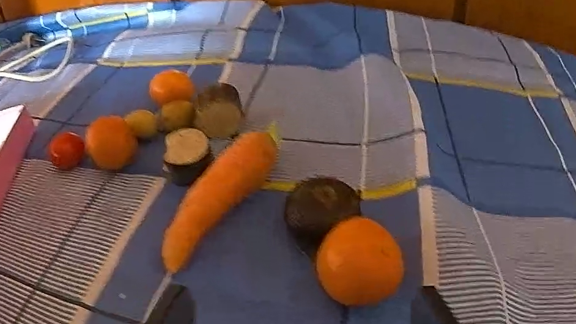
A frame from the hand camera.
(1) Quick check: is the long orange carrot more than 48 mm wide?
[A] Yes
[B] No
Solution: B
(2) Going by the photo, to move the long orange carrot to where the small red tomato @ <66, 149> is, would you go right or left?
[A] right
[B] left
Solution: B
